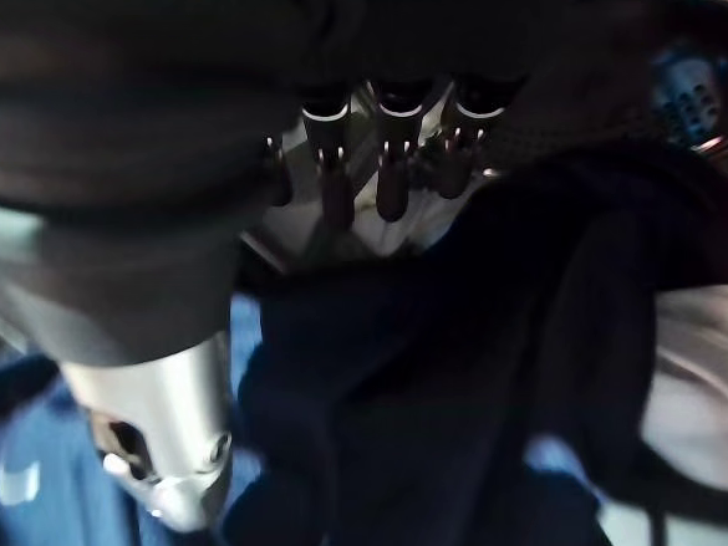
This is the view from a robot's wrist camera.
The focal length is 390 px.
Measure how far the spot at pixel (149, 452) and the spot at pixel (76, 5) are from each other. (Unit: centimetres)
About 7.8 cm
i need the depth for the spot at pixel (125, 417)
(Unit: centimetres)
About 7.4 cm
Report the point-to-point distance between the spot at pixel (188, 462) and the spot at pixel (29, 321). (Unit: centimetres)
About 4.4 cm
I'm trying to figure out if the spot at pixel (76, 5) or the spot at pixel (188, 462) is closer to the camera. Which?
The spot at pixel (76, 5)
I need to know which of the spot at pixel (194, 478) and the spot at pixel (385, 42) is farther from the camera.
The spot at pixel (194, 478)
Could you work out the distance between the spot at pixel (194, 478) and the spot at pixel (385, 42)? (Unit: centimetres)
About 9.5 cm
